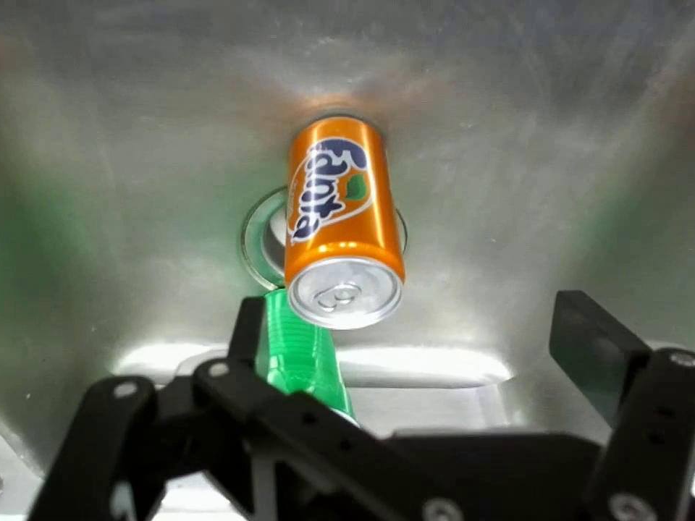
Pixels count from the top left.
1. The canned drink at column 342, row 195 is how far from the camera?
Approx. 250 mm.
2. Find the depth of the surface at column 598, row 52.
Approx. 271 mm.
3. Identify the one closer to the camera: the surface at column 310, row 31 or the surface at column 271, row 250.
The surface at column 310, row 31.
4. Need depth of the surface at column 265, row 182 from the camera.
Approx. 327 mm.
